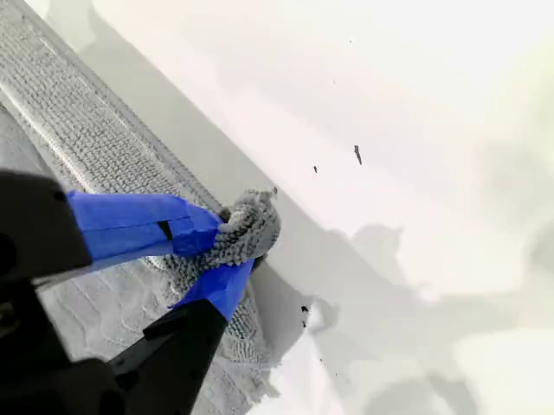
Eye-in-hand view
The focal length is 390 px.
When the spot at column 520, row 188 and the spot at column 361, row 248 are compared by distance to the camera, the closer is the spot at column 520, row 188.
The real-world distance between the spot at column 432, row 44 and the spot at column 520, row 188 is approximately 0.060 m.
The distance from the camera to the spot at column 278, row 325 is 0.204 m.
